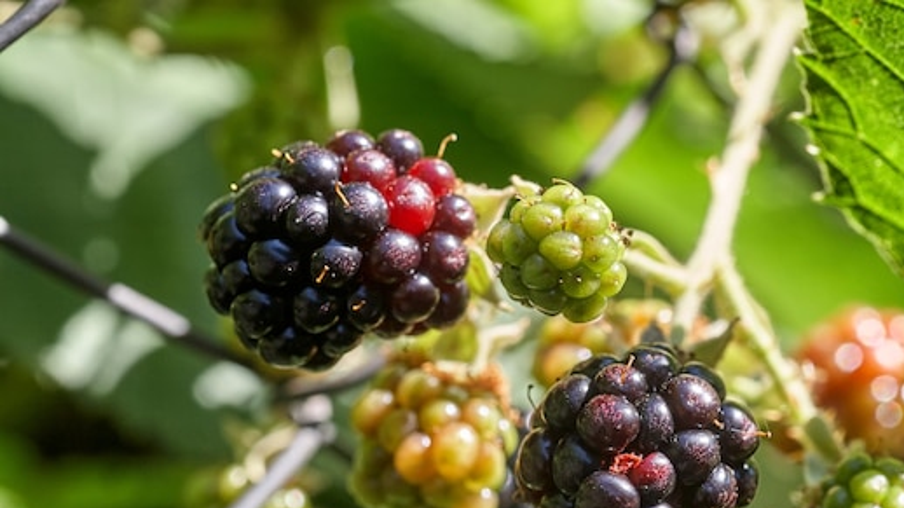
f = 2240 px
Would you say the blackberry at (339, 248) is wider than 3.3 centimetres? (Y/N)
N.

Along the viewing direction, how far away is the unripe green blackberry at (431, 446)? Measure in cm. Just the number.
18.4

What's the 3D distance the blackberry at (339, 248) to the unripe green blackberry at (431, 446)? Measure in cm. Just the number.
2.3

